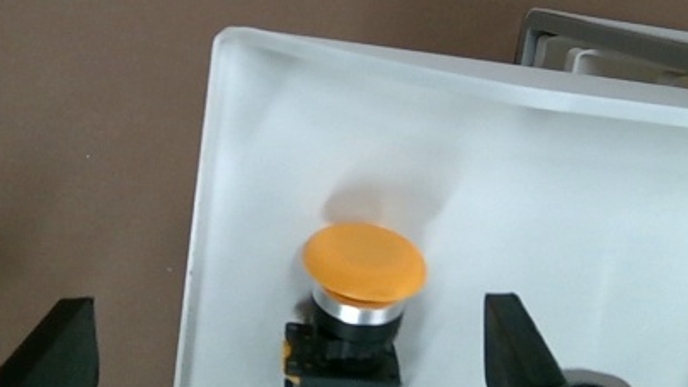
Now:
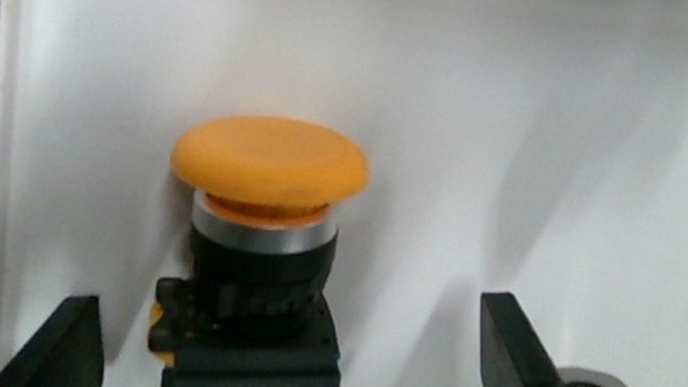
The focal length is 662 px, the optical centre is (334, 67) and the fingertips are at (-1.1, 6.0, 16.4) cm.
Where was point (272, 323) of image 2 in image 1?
[361, 364]
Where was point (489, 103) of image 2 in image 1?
[516, 215]
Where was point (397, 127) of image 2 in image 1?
[449, 230]
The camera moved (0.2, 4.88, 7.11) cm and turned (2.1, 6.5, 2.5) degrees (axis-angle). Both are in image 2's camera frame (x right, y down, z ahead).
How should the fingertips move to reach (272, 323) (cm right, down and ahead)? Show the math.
In image 1: (361, 364)
Lens distortion: small
Corrected for the turn = (361, 364) rotated by (-2.1, -6.5, -2.5) degrees = (299, 394)
Disparity in y = 394 - 323 = 71 px
Pixels from centre = 394 - 67 = 327 px
Depth = (focal length × move down - pixels from centre × move ahead) / disparity = (662 × 4.88 - 327 × 7.11) / 71 = (3230.56 - 2324.97) / 71 = 905.59 / 71 = 12.8 cm
Right of the camera = (x - centre x) × depth / focal length = (272 - 334) × 12.8 / 662 = -1.2 cm
Down from the camera = (y - centre y) × depth / focal length = (323 - 67) × 12.8 / 662 = 4.9 cm
Offset = (right, down, depth) - fingertips = (-1.2, 4.9, 12.8) - (-1.1, 6.0, 16.4) = (-0.1, -1.1, -3.6) cm
If I closed now, would that point be between the fingertips? maybe
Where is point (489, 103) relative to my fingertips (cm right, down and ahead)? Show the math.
In image 1: (516, 215)
Lens distortion: small
Corrected for the turn = (516, 215) rotated by (-2.1, -6.5, -2.5) degrees = (445, 230)
Disparity in y = 230 - 103 = 127 px
Pixels from centre = 230 - 67 = 163 px
Depth = (focal length × move down - pixels from centre × move ahead) / disparity = (662 × 4.88 - 163 × 7.11) / 127 = (3230.56 - 1158.93) / 127 = 2071.63 / 127 = 16.3 cm
Right of the camera = (x - centre x) × depth / focal length = (489 - 334) × 16.3 / 662 = 3.8 cm
Down from the camera = (y - centre y) × depth / focal length = (103 - 67) × 16.3 / 662 = 0.9 cm
Offset = (right, down, depth) - fingertips = (3.8, 0.9, 16.3) - (-1.1, 6.0, 16.4) = (4.9, -5.1, -0.1) cm
If I closed now, would that point be between the fingertips? no
